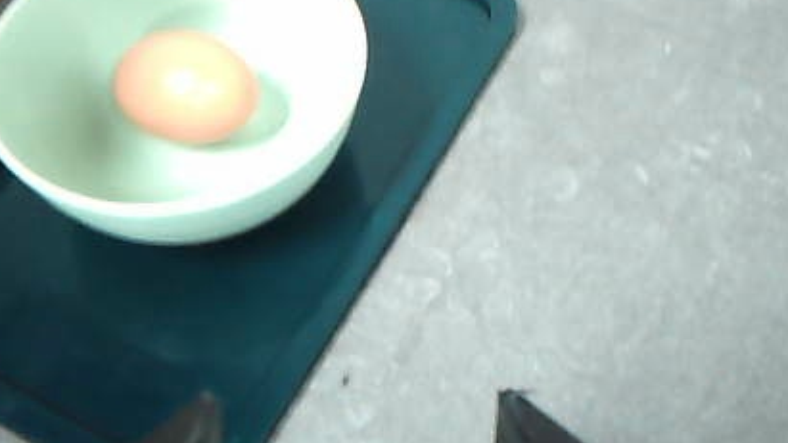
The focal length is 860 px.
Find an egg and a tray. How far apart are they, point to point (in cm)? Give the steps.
Egg: pixel (181, 83), depth ≈ 32.1 cm
Tray: pixel (75, 332), depth ≈ 31.2 cm
Difference across the image ≈ 9.8 cm
Depth difference = 32.1 - 31.2 = 0.9 cm
Straight-line distance = √(difference across the image² + depth difference²) = √(9.8² + 0.9²) = 9.8 cm
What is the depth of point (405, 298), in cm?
31.9
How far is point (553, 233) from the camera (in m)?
0.333
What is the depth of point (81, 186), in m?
0.317
